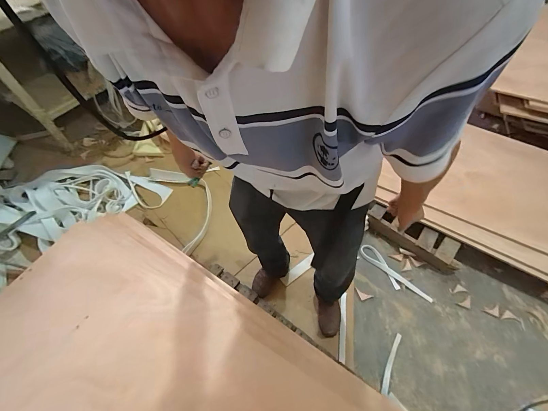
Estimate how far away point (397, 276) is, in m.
1.294
